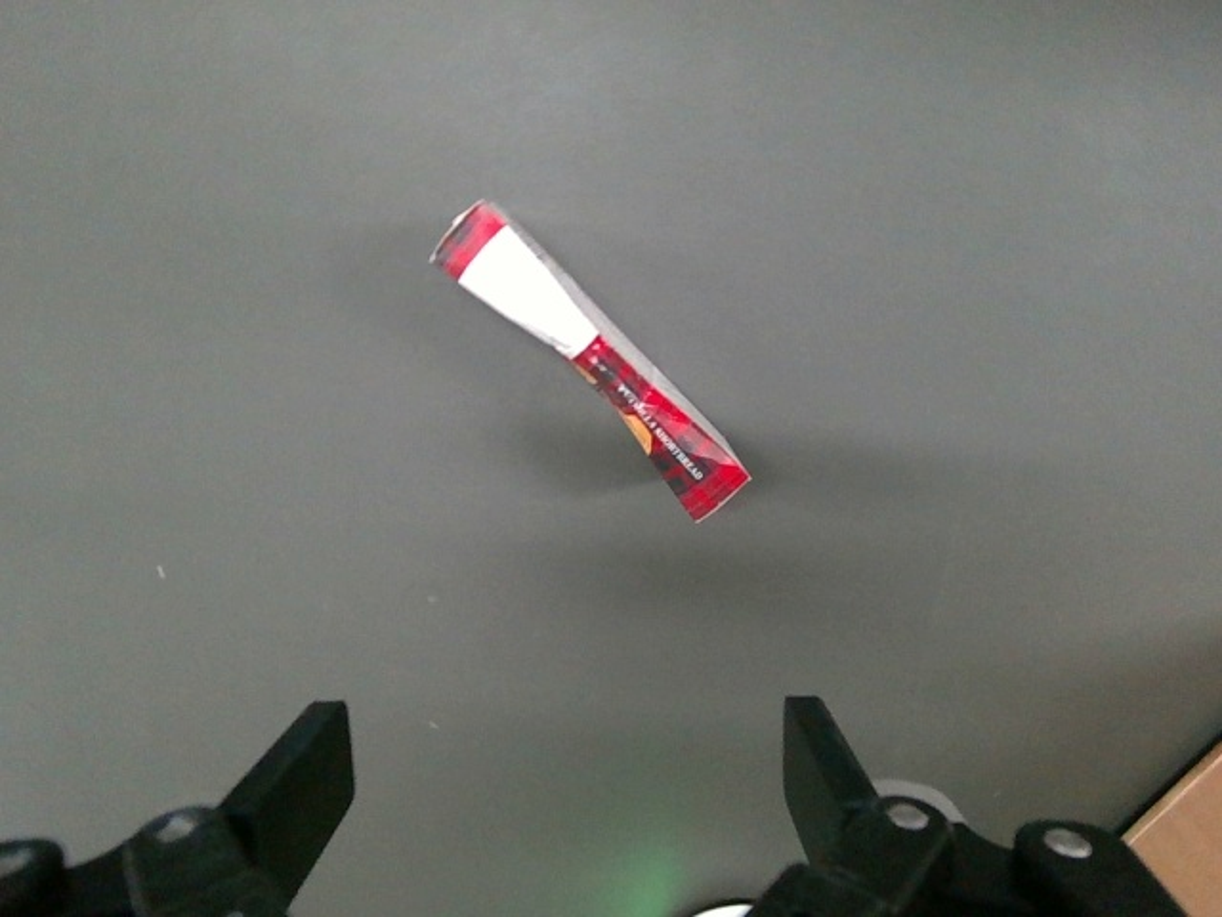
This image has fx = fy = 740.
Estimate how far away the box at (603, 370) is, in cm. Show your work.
Actual size ≈ 21.6 cm
Edge pixels: (452, 221), (733, 497)
Size in pixels = √((733 - 452)² + (497 - 221)²) = 394 px
Distance from the camera = focal length × actual size / size in pixels = 740 × 21.6 / 394 = 40.6 cm
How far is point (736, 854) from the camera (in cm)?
63.5
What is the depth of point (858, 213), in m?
0.476
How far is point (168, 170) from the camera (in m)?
0.474
